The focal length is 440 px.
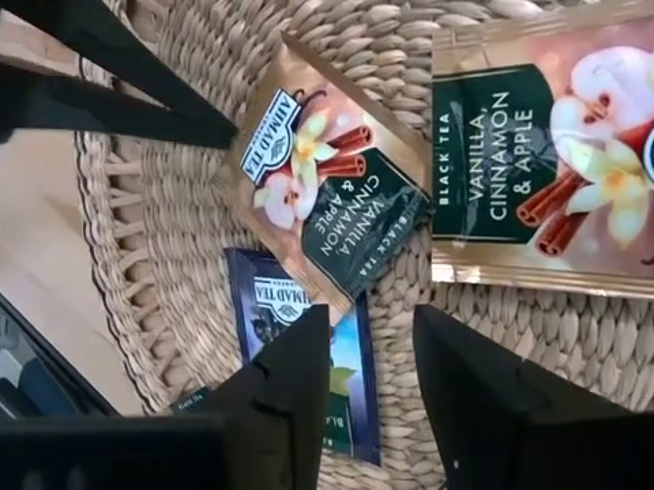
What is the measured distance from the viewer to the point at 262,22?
156mm

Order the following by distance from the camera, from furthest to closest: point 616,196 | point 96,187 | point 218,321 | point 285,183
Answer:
point 96,187
point 218,321
point 285,183
point 616,196

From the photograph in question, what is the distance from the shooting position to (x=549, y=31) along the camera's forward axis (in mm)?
102

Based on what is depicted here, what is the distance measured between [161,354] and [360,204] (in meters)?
0.157

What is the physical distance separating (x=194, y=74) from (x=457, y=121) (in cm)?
11.8

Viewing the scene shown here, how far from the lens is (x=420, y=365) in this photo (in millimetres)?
97

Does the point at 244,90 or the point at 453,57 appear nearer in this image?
the point at 453,57

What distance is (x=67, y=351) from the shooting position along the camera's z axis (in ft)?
1.079

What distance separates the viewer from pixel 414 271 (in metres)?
0.135

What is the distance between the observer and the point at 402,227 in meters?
0.131

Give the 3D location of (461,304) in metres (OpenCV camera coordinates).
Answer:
(0.039, 0.017, 0.127)

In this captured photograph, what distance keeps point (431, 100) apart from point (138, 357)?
216 millimetres

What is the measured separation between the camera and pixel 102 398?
1.003 feet

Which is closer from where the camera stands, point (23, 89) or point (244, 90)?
point (23, 89)

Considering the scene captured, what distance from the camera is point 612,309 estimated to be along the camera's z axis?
0.102 m

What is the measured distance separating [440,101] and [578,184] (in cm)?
4.0

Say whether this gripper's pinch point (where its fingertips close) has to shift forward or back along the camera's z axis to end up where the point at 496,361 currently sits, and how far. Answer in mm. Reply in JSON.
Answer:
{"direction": "back", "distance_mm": 36}

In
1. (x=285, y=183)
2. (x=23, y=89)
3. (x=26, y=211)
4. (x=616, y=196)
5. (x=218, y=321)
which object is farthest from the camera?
(x=26, y=211)

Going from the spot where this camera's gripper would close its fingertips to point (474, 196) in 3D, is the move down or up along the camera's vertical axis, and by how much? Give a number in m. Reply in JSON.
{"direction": "up", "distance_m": 0.032}

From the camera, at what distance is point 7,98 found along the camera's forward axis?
0.391ft

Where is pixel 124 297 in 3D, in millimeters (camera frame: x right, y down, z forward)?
(-114, 30, 251)

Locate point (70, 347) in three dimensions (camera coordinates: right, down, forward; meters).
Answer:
(-0.187, 0.075, 0.324)

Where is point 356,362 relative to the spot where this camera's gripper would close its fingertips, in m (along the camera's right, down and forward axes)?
(-0.003, 0.021, 0.042)

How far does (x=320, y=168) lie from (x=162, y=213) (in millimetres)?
104

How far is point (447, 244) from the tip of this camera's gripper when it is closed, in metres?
0.031

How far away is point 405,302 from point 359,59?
0.076 meters
